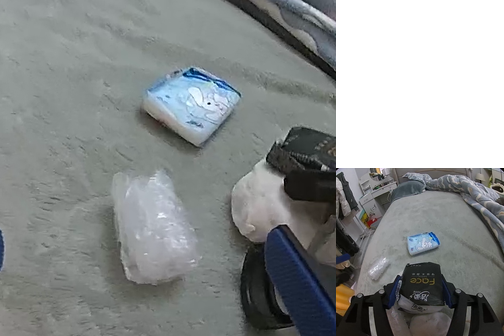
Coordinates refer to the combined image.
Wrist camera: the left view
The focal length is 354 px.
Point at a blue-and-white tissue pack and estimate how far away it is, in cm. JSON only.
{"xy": [192, 105], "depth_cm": 26.7}
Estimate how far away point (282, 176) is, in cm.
19.9
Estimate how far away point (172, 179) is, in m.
0.230
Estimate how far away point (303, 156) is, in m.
0.194
